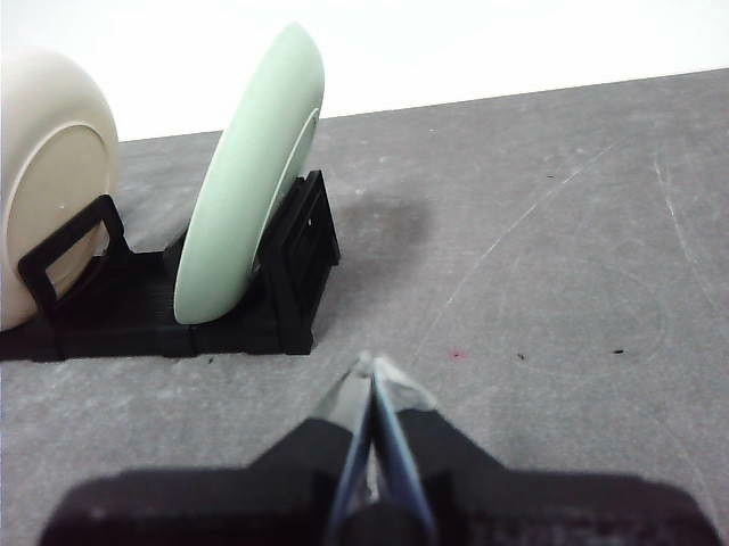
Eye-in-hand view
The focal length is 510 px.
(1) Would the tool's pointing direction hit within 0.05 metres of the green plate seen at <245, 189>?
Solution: No.
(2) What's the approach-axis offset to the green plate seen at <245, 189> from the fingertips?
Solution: Approximately 132 millimetres.
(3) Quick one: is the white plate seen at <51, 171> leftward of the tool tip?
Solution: Yes.
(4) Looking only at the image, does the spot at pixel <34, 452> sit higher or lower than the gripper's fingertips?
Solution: Lower.
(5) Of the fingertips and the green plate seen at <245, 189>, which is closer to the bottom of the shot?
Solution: The fingertips.
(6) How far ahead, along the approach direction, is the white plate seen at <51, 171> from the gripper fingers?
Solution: Approximately 218 millimetres.
